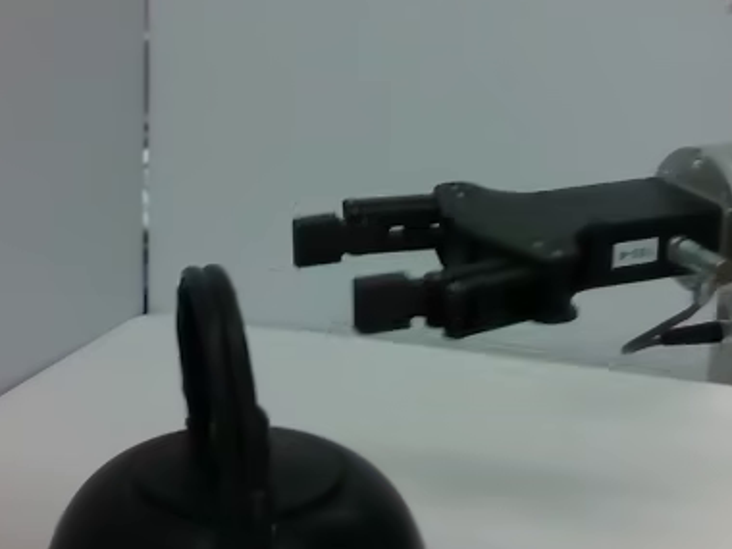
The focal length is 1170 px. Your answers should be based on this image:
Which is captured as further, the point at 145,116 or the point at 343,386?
the point at 145,116

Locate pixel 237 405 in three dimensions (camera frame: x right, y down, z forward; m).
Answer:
(-0.039, 0.040, 0.353)

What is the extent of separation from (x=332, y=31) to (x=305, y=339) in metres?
0.22

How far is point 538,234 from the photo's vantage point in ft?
1.37

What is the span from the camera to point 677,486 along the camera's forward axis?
2.022 ft

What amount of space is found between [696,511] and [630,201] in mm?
222

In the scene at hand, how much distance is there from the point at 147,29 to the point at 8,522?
40.9 centimetres

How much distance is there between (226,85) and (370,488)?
49.1 centimetres

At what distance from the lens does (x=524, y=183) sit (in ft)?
2.59

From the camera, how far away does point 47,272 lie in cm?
73.5

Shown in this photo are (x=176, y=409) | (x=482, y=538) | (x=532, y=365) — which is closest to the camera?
(x=482, y=538)

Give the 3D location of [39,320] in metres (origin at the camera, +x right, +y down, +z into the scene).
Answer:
(-0.207, 0.030, 0.735)

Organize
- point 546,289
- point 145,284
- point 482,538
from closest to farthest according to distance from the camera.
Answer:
point 546,289
point 482,538
point 145,284

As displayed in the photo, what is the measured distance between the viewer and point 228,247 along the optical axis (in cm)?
85.7

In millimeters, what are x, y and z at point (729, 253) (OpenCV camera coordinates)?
(127, -8, 424)

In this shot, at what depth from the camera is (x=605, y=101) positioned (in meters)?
0.76

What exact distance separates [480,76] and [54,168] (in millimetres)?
284

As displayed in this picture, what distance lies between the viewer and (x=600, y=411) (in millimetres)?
713

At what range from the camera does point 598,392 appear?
2.448ft

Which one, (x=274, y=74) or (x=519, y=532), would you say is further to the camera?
(x=274, y=74)

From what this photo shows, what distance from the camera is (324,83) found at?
2.655ft

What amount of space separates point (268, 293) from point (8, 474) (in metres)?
0.30

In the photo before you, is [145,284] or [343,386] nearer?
[343,386]
